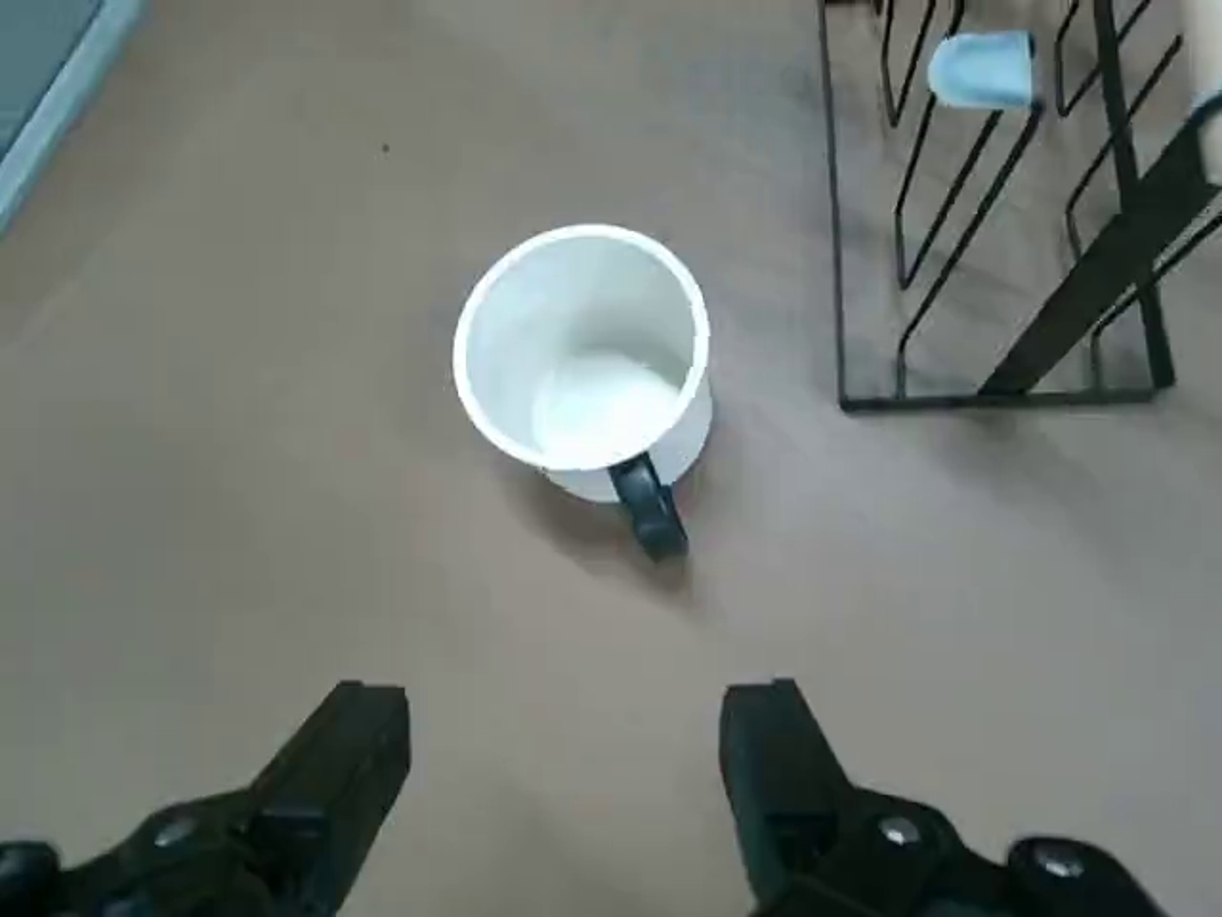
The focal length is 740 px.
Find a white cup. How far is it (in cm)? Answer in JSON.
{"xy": [583, 329], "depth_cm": 33.2}
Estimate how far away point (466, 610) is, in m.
0.338
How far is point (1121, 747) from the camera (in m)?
0.278
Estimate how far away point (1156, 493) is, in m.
0.297
